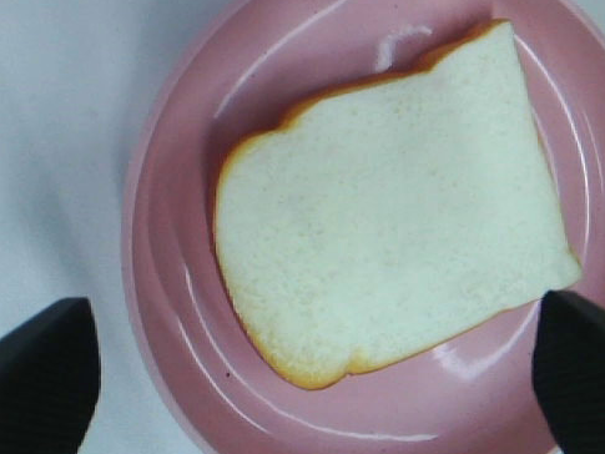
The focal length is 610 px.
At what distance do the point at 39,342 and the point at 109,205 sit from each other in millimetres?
129

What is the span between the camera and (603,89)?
24.1cm

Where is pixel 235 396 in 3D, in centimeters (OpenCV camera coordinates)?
(-2.5, 6.2, 23.6)

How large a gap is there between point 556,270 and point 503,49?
0.293 ft

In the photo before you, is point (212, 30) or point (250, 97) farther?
point (250, 97)

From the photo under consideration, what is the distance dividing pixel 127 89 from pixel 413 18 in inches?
4.35

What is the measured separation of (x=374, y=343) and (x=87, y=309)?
0.132 metres

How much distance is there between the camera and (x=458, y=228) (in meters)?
0.229

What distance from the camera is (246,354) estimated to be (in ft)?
0.781

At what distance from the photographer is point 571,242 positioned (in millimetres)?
267

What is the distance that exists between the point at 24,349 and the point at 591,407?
0.296 ft

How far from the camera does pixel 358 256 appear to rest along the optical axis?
0.220 m

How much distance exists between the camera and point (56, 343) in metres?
0.104

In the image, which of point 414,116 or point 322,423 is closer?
point 414,116

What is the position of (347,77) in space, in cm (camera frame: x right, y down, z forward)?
(1.7, -5.7, 23.3)

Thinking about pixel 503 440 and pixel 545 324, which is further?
pixel 503 440

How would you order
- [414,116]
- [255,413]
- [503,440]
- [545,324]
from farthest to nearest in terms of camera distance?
[503,440] → [255,413] → [414,116] → [545,324]

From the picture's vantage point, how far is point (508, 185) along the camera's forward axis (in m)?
0.232

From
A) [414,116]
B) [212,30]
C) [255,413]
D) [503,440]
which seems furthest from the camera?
[503,440]

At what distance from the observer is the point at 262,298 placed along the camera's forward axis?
215 millimetres

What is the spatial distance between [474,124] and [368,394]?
116mm

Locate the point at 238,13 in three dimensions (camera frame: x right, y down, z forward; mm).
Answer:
(-20, -69, 194)

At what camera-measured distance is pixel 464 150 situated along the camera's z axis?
0.224 meters
